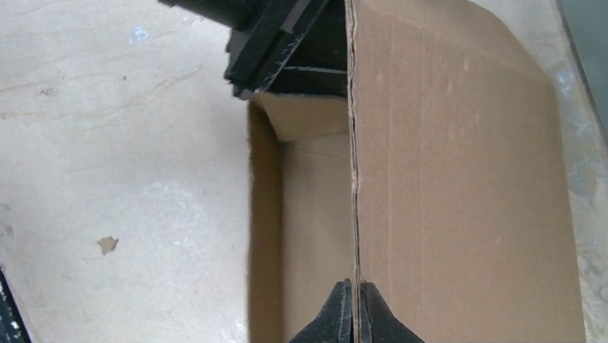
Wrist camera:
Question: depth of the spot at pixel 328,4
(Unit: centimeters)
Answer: About 22.1 centimeters

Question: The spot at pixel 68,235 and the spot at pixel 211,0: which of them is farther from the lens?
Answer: The spot at pixel 68,235

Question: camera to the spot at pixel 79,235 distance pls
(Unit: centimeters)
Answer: About 38.0 centimeters

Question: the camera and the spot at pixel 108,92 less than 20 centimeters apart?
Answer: No

